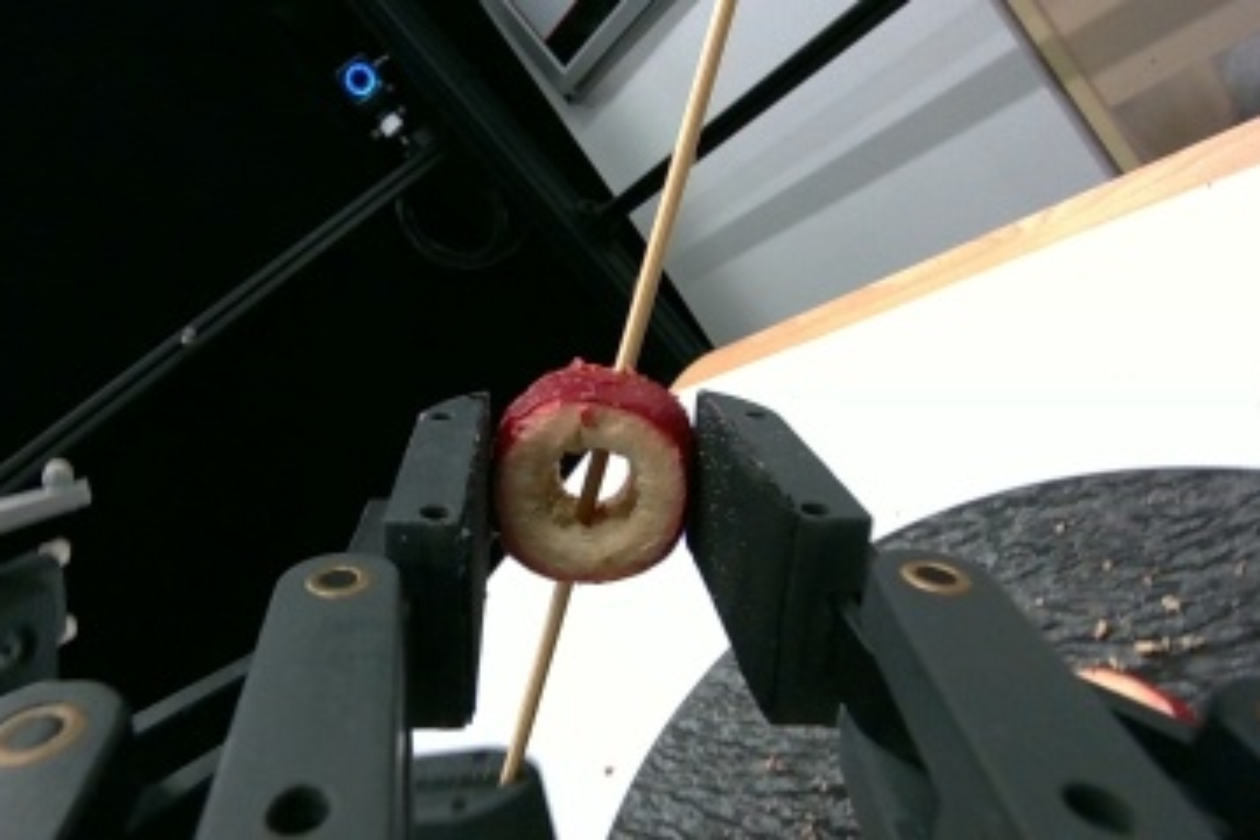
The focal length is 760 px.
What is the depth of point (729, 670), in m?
0.245
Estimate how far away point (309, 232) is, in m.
1.466
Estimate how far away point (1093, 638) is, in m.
0.174
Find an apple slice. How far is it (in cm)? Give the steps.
Position in the image: (589, 411)
Opposite edges: (593, 365), (593, 579)
Apparent size = 579 - 365 = 214 px
Physical size: about 3.1 cm
Depth = focal length * physical size / apparent size = 760 * 3.1 / 214 = 11.0 cm
